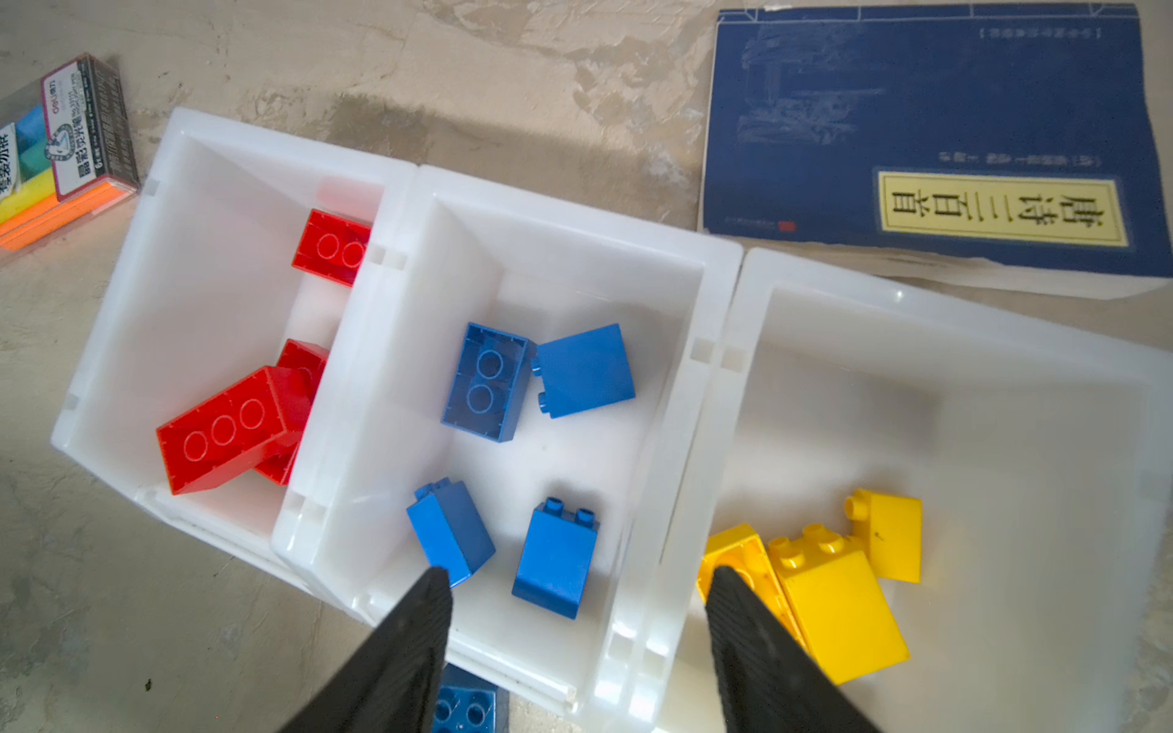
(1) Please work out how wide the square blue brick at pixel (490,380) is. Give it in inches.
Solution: 1.4 inches, roughly.
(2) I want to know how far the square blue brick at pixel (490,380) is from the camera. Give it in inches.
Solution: Its depth is about 7.9 inches.
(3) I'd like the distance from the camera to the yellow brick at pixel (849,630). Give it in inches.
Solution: Approximately 6.2 inches.
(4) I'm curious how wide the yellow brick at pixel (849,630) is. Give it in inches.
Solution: Maybe 1.3 inches.
